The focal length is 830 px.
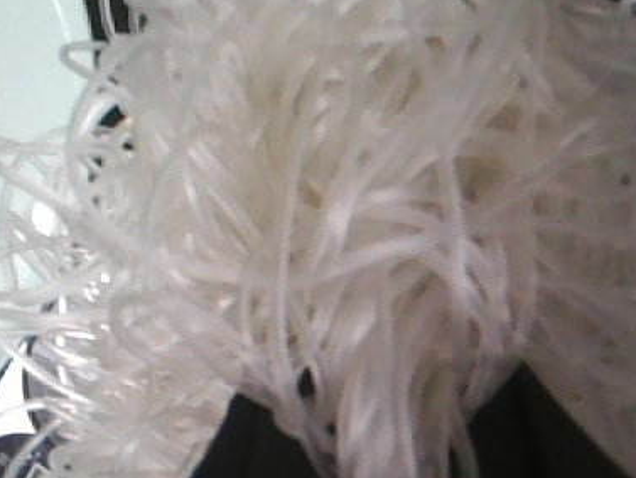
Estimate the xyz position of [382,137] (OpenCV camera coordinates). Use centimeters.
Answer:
(0.8, -1.3, 10.3)

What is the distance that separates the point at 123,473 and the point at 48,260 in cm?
7.1

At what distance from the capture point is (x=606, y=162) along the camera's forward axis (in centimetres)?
11.6

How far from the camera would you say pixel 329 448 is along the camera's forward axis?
9.0cm

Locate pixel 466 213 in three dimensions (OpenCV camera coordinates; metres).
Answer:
(0.018, -0.003, 0.101)

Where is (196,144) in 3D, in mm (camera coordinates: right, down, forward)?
(-17, -13, 115)

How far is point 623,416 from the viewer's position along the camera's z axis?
10.8cm

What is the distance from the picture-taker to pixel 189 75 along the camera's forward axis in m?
0.121

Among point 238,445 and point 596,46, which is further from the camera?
point 596,46

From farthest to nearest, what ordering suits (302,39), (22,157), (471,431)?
(22,157) → (302,39) → (471,431)

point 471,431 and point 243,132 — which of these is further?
point 243,132

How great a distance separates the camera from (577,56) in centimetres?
11.6

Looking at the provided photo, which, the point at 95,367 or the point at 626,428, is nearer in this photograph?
the point at 626,428

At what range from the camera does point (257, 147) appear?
0.365 feet

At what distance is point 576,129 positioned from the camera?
11.0 centimetres

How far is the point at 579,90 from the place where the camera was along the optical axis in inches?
4.50

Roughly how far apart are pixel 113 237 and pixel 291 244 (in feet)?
0.143

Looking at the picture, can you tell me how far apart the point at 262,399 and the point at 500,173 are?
4.1cm

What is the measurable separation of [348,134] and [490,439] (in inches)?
1.61

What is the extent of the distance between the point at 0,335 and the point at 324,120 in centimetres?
10.8

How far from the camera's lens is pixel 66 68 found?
0.214 meters

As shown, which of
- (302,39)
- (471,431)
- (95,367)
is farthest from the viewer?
(95,367)

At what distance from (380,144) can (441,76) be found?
0.040ft
